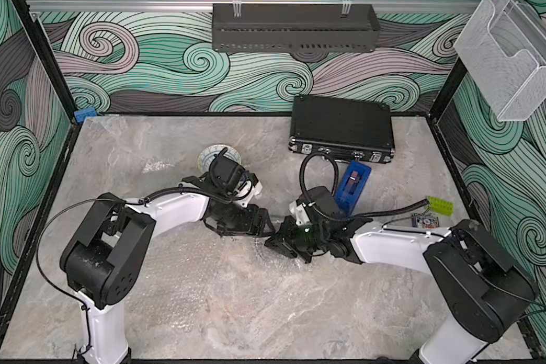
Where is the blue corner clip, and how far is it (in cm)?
(80, 116), 124.4 cm
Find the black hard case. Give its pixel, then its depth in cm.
(316, 122), 116.2 cm
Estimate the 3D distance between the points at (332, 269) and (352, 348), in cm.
17.2
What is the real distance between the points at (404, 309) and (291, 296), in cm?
25.0
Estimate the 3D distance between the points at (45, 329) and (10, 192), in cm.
34.1
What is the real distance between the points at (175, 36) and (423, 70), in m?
0.754
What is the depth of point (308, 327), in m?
0.816
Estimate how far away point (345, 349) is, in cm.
79.4
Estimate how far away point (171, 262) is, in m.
0.915
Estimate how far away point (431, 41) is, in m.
1.083
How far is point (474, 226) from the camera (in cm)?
50.9
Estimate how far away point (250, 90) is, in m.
1.218
